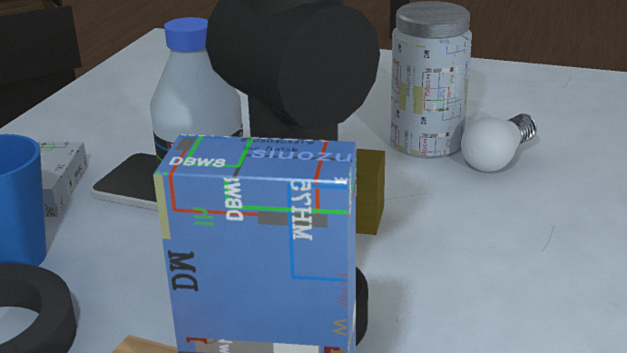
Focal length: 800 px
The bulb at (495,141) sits 684 millimetres from the camera.
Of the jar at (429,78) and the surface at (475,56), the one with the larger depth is the surface at (475,56).
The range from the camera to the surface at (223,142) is 378 millimetres.
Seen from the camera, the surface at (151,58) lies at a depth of 986 millimetres.
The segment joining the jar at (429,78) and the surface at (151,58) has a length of 420 millimetres.
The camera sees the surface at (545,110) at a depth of 829 millimetres.
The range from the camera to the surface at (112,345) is 522 millimetres.
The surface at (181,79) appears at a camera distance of 527 millimetres.
